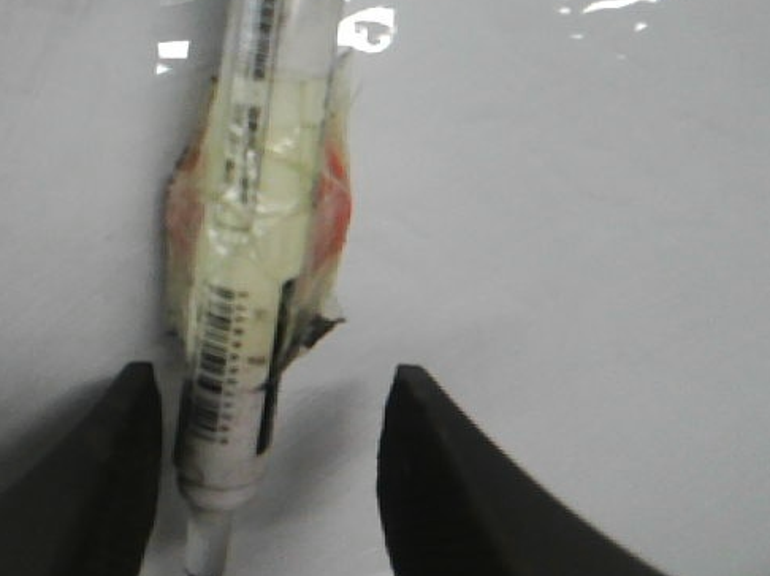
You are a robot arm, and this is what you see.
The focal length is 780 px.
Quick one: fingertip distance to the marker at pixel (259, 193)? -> 3.7 centimetres
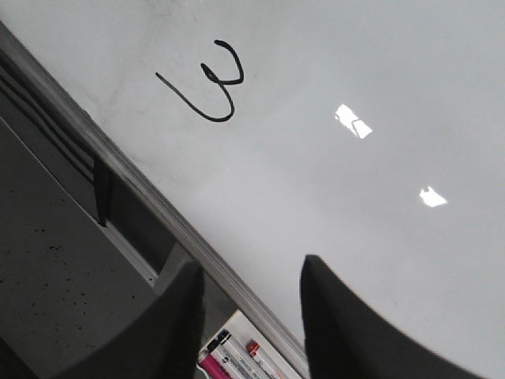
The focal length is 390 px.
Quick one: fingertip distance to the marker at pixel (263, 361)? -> 38.4 centimetres
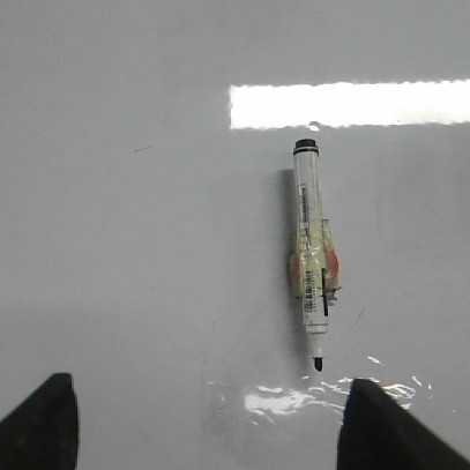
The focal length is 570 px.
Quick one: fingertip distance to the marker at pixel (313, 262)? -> 22.2 centimetres
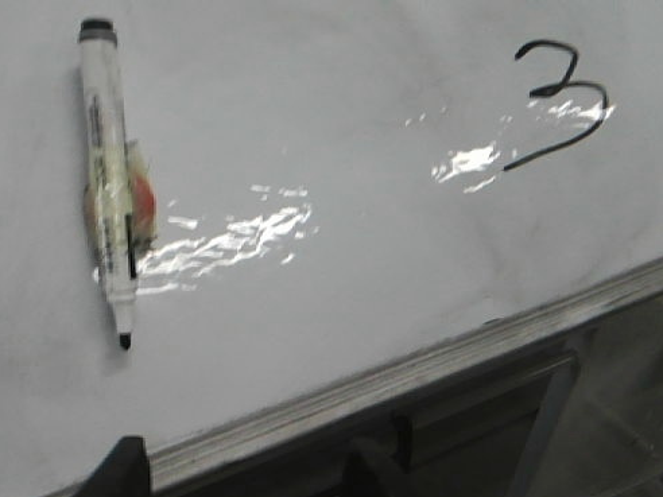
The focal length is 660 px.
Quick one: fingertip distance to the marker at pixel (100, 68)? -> 21.3 centimetres
